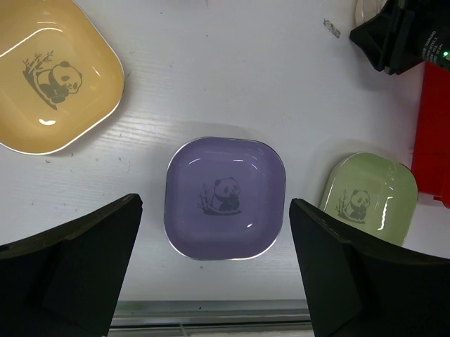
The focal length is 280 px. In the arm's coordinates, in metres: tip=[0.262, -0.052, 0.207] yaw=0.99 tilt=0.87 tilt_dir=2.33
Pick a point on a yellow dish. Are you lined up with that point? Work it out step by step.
Yellow dish: at (61, 78)
Going straight down, the gripper lands at: (179, 178)
Gap right in the image ~ -0.127 m
Gap up in the image ~ 0.110 m
Image right, in the arm's axes = (cos(yaw), sin(yaw)) = (cos(0.99), sin(0.99)) = (0.549, 0.836)
Image up, in the arm's axes = (-sin(yaw), cos(yaw)) = (-0.836, 0.549)
Move = gap right * image right + gap up * image up = -0.127 * (0.549, 0.836) + 0.110 * (-0.836, 0.549) = (-0.162, -0.046) m
Target = tip + move = (0.262, -0.052) + (-0.162, -0.046) = (0.100, -0.098) m
Length of the move = sqrt((-0.162)**2 + (-0.046)**2) = 0.168 m
Lined up (within 0.02 m)? 0.168 >= 0.02, so no
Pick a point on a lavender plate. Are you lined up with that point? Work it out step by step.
Lavender plate: at (226, 187)
Going straight down, the gripper lands at: (179, 178)
Gap right in the image ~ 0.058 m
Gap up in the image ~ -0.012 m
Image right, in the arm's axes = (cos(yaw), sin(yaw)) = (cos(0.99), sin(0.99)) = (0.549, 0.836)
Image up, in the arm's axes = (-sin(yaw), cos(yaw)) = (-0.836, 0.549)
Move = gap right * image right + gap up * image up = 0.058 * (0.549, 0.836) + (-0.012) * (-0.836, 0.549) = (0.042, 0.042) m
Target = tip + move = (0.262, -0.052) + (0.042, 0.042) = (0.304, -0.010) m
Length of the move = sqrt(0.042**2 + 0.042**2) = 0.059 m
Lined up (within 0.02 m)? 0.059 >= 0.02, so no
